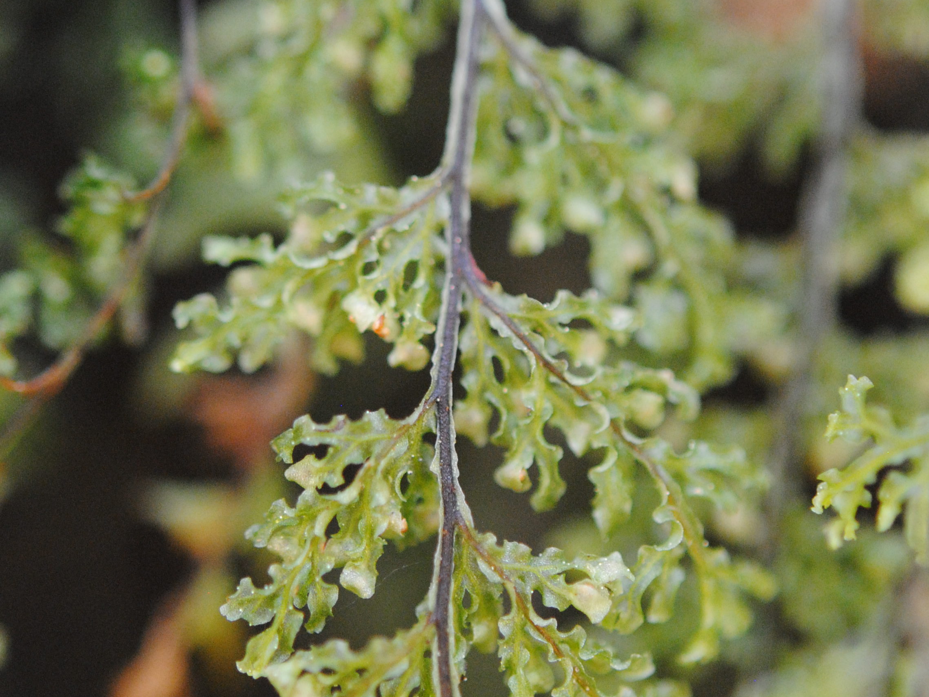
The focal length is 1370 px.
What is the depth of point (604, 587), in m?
0.079
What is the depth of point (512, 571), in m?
0.079
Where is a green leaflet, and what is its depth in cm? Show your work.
Pixel: (612, 424)
Opposite edges: (479, 294), (745, 623)
Apparent size = √((745 − 479)² + (623 − 294)²) = 423 px
Physical size ≈ 2.6 cm
Depth = focal length × physical size / apparent size = 1370 × 2.6 / 423 = 8.4 cm
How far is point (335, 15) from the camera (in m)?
0.100
